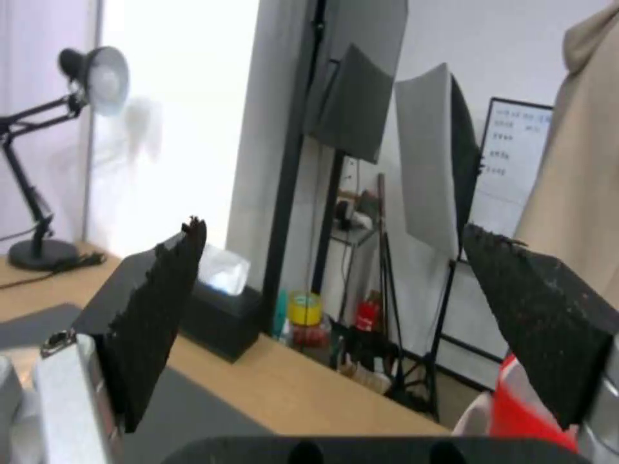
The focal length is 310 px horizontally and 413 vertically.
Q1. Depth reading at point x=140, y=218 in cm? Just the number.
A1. 96.7

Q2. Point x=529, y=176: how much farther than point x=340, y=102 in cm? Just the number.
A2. 128.4

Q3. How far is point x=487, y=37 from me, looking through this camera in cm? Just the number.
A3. 241.0

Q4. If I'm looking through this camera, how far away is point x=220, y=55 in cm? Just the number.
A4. 78.3

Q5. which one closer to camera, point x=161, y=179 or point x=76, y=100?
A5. point x=76, y=100

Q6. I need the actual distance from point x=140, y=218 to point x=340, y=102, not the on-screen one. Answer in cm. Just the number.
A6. 67.8

